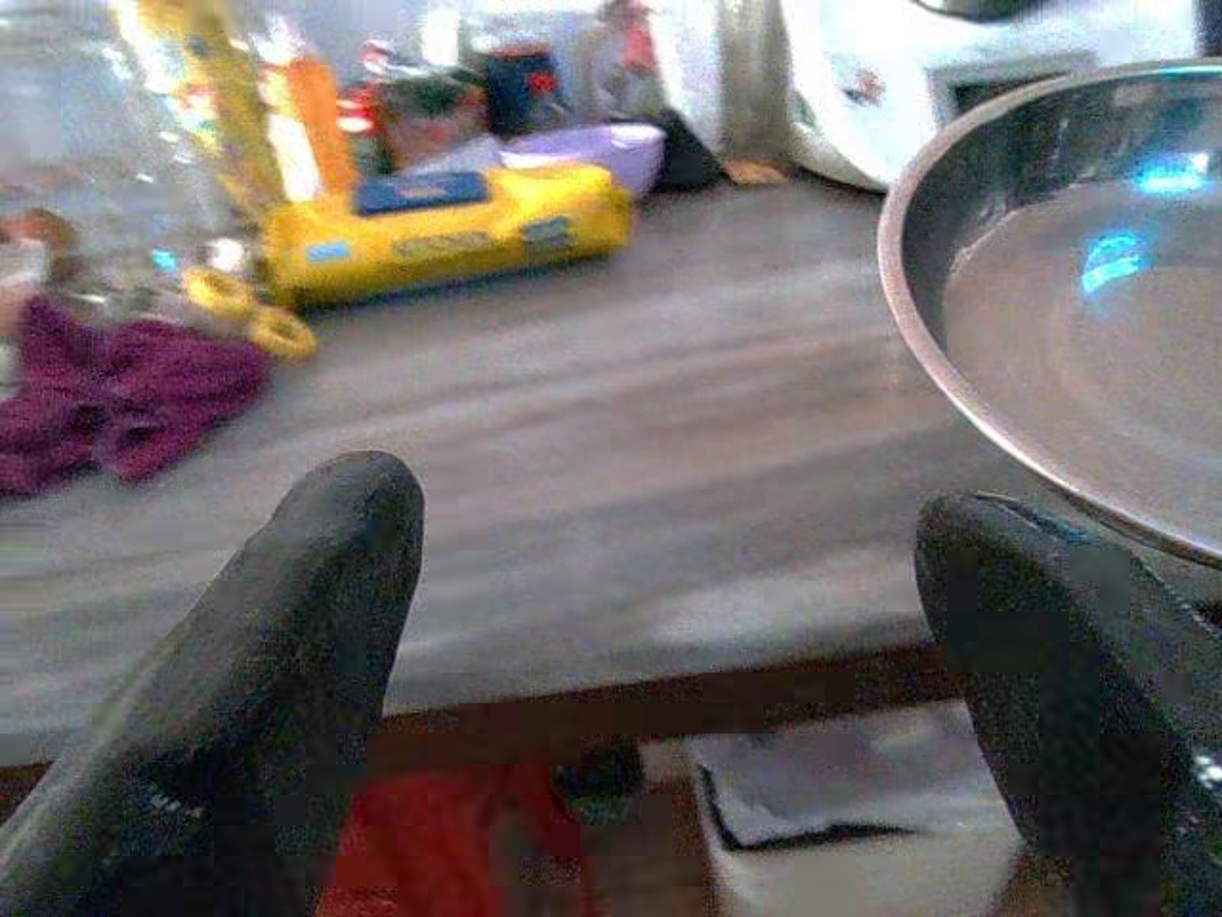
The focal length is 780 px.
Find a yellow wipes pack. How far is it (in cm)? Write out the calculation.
Location: (405, 230)
Opposite edges: (267, 257), (627, 192)
Span in pixels = sqrt((627 - 267)**2 + (257 - 192)**2) = 366 px
True span ~ 23.2 cm
Depth = focal length * true span / span in pixels = 780 * 23.2 / 366 = 49.4 cm
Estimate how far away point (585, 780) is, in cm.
97.8
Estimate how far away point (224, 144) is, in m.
0.67
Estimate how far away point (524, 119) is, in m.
0.69
